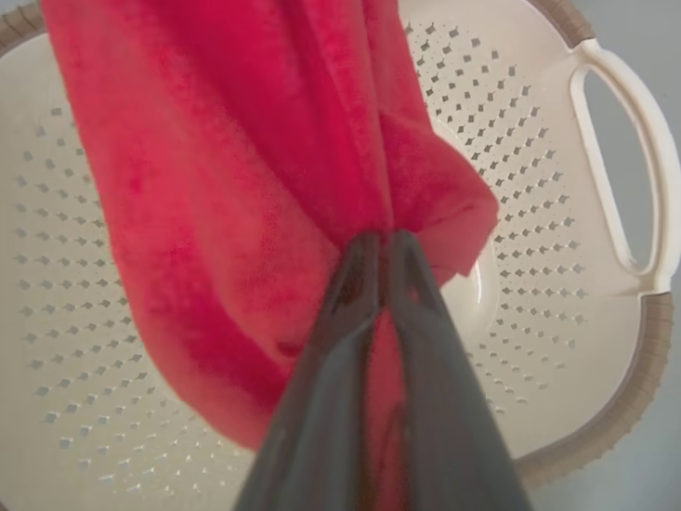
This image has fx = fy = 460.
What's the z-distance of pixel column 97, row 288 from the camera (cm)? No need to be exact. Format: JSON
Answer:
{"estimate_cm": 25}
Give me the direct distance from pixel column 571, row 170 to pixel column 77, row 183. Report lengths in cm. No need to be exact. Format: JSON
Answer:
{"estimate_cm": 26}
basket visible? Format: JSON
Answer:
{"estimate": true}
